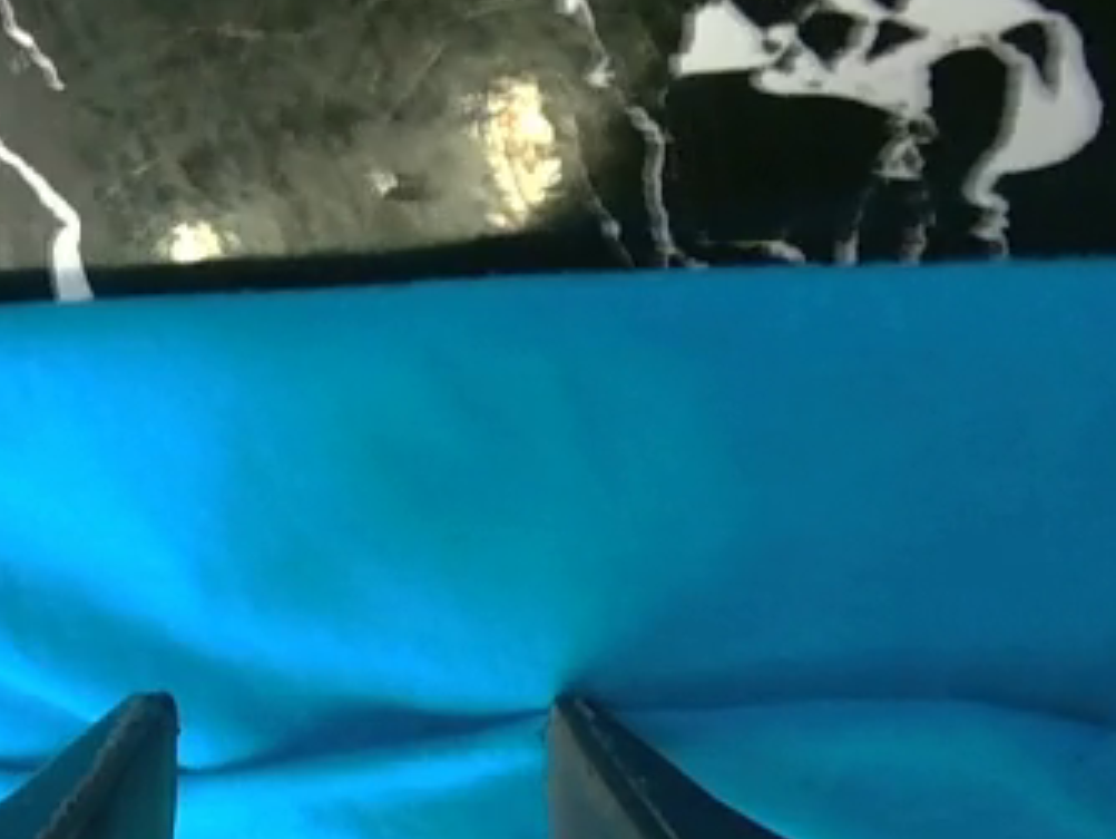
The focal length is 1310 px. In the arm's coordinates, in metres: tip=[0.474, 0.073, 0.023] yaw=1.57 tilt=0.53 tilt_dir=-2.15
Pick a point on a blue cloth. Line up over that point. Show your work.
Blue cloth: at (1017, 576)
Spot straight below the gripper: (390, 677)
Gap right in the image ~ 0.061 m
Gap up in the image ~ 0.033 m
Image right, in the arm's axes = (cos(yaw), sin(yaw)) = (cos(1.57), sin(1.57)) = (0.001, 1.000)
Image up, in the arm's axes = (-sin(yaw), cos(yaw)) = (-1.000, 0.001)
Move = gap right * image right + gap up * image up = 0.061 * (0.001, 1.000) + 0.033 * (-1.000, 0.001) = (-0.033, 0.061) m
Goal = tip + move = (0.474, 0.073) + (-0.033, 0.061) = (0.441, 0.134) m
Length of the move = sqrt((-0.033)**2 + 0.061**2) = 0.069 m
Lined up before moving (within 0.02 m)? 0.069 >= 0.02, so no
